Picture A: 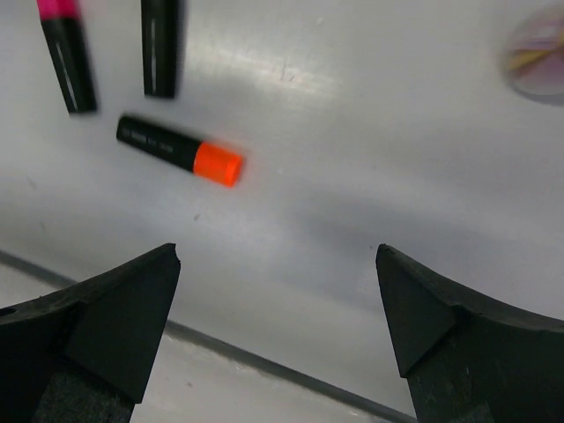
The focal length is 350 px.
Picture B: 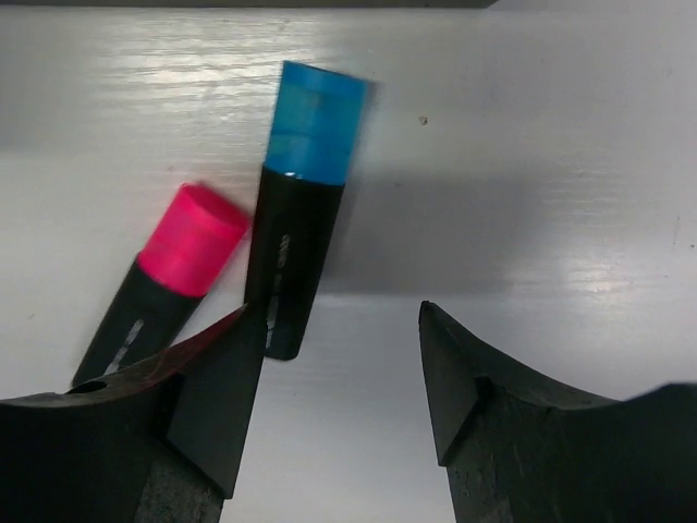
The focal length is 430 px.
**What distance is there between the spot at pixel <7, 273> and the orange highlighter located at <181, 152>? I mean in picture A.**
Around 23.9cm.

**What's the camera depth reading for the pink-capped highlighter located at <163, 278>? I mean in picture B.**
Around 14.4cm.

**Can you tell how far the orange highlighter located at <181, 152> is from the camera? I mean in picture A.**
Around 26.3cm.

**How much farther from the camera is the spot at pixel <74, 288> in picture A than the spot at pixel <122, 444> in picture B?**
3.5cm.

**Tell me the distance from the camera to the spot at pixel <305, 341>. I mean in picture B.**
Around 17.2cm.

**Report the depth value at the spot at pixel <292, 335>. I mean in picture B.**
Around 15.8cm.

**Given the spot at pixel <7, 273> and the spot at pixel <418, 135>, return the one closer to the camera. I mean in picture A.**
The spot at pixel <418, 135>.

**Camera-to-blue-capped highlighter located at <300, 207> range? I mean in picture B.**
Around 13.4cm.

